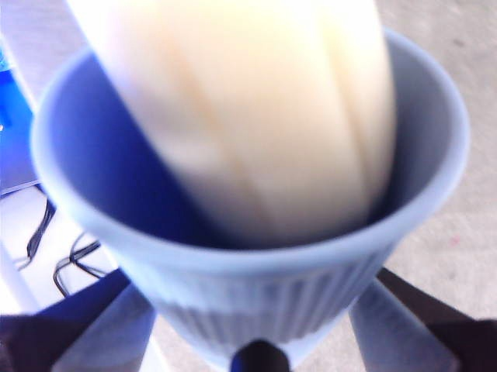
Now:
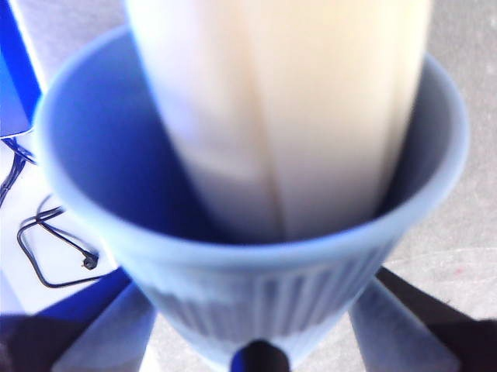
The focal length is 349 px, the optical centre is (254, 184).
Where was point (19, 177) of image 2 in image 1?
[52, 221]
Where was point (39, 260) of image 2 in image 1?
hidden
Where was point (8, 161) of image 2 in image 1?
[42, 205]
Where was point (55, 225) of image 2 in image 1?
[89, 264]
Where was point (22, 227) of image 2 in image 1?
[57, 268]
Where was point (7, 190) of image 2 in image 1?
[42, 233]
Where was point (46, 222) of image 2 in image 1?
[79, 261]
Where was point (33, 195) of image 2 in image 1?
[66, 236]
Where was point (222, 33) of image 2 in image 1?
out of view
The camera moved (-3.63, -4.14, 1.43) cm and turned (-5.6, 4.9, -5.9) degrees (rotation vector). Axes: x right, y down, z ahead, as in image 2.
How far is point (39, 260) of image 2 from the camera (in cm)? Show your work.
Match in image 1: hidden, so can't triangulate
Depth by eye: about 116.9 cm
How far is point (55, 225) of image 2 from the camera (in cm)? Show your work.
Match in image 1: (89, 264)
Lens distortion: small
Without the rotation = (89, 264) rotated by (5.6, -4.9, 5.9) degrees = (48, 212)
Disparity in y = 212 - 225 = -13 px
Pixels from centre = 212 - 184 = 28 px
Depth = (focal length * move down - pixels from centre * move ahead) / disparity = (349 * (-4.14) - 28 * 1.43) / (-13) = (-1444.86 - 40.04) / (-13) = -1484.9 / (-13) = 114.2 cm
